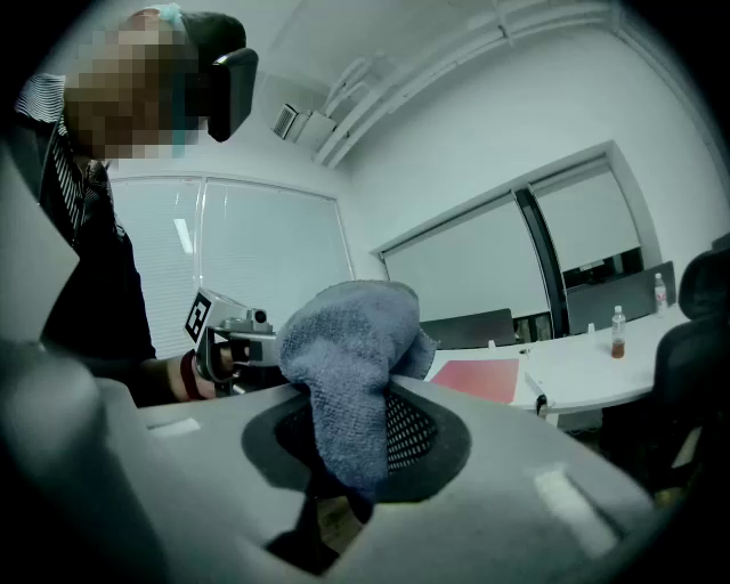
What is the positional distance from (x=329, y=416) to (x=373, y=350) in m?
0.04

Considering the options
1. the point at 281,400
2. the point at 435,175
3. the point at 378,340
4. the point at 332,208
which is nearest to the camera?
the point at 281,400

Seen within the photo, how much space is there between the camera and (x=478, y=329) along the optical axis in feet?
3.28

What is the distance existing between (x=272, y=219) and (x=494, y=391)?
1628 millimetres

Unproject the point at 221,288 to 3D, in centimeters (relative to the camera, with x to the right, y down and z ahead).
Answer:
(-84.5, -0.7, 84.5)

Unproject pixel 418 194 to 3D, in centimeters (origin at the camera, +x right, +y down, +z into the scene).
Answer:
(42.5, -76.1, 124.7)

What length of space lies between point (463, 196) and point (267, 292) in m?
1.46

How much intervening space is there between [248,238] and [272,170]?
705mm

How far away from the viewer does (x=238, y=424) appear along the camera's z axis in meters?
0.04

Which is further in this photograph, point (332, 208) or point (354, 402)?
point (332, 208)

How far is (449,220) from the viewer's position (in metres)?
1.23

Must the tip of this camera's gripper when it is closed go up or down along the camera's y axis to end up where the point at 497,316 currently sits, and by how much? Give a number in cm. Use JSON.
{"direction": "down", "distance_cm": 11.6}

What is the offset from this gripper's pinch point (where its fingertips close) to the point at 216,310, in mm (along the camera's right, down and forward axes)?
(-171, -27, 60)

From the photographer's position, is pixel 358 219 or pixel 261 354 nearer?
pixel 261 354

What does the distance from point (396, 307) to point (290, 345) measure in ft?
0.22

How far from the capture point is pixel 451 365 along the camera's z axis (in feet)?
3.03

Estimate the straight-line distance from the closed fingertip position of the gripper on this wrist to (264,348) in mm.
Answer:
105

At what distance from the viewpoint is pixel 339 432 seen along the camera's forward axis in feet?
0.23

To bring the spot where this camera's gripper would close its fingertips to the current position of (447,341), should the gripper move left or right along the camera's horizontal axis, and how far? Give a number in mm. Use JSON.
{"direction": "right", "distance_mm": 614}

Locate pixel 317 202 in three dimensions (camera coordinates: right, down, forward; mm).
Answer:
(-425, -780, 1421)

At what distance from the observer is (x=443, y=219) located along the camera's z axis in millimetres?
1233

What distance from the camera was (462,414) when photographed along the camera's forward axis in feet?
0.18

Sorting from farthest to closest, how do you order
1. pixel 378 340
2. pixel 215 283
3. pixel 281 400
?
pixel 215 283
pixel 378 340
pixel 281 400

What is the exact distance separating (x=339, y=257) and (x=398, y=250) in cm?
57.1

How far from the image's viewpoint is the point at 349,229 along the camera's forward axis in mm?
1591

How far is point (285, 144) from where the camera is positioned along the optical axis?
132.3cm

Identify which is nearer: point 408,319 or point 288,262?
point 408,319
